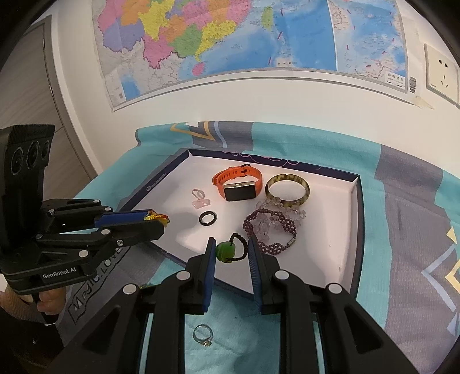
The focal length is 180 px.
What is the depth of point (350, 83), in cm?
19.1
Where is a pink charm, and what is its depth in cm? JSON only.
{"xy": [200, 201], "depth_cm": 25.0}
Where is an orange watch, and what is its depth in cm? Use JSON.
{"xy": [246, 190], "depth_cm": 22.8}
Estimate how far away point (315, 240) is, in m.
0.175
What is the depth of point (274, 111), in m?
0.303
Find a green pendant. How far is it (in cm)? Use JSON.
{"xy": [226, 248], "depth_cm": 12.0}
